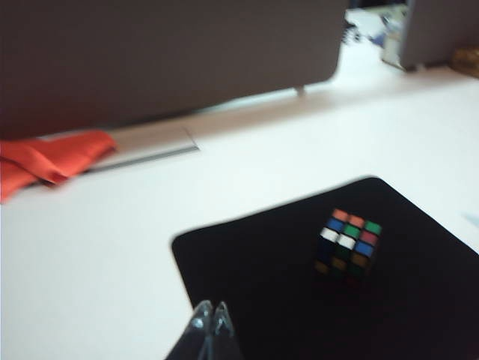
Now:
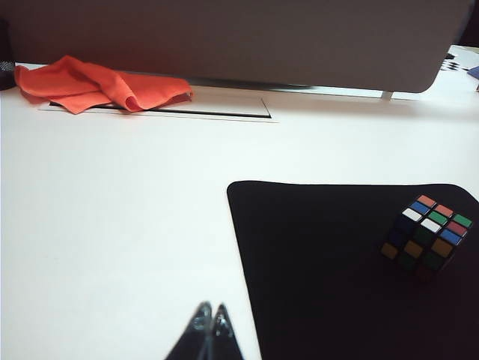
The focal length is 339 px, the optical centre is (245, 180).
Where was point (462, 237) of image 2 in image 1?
[374, 246]
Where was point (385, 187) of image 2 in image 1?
[312, 197]
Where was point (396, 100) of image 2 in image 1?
[311, 94]
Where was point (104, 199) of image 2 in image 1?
[51, 295]
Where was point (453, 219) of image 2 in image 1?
[365, 228]
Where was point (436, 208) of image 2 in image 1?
[350, 221]
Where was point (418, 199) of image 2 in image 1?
[333, 215]
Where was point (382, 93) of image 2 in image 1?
[294, 90]
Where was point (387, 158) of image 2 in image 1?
[310, 163]
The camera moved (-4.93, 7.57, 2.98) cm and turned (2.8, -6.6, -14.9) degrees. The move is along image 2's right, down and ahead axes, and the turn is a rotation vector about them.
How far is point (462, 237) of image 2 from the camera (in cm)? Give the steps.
Match in image 1: (374, 246)
Lens distortion: small
Corrected for the turn = (374, 246) rotated by (-2.8, 6.6, 14.9) degrees = (397, 305)
Shift in y = 305 - 237 = 68 px
Pixels from centre = 305 - 180 = 125 px
Depth = (focal length * move down - pixels from centre * move ahead) / shift = (339 * 7.57 - 125 * 2.98) / 68 = (2566.23 - 372.5) / 68 = 2193.73 / 68 = 32.3 cm
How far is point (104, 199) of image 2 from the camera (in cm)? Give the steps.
Match in image 1: (51, 295)
Lens distortion: small
Corrected for the turn = (51, 295) rotated by (-2.8, 6.6, 14.9) degrees = (74, 259)
Shift in y = 259 - 199 = 60 px
Pixels from centre = 259 - 180 = 79 px
Depth = (focal length * move down - pixels from centre * move ahead) / shift = (339 * 7.57 - 79 * 2.98) / 60 = (2566.23 - 235.42) / 60 = 2330.81 / 60 = 38.8 cm
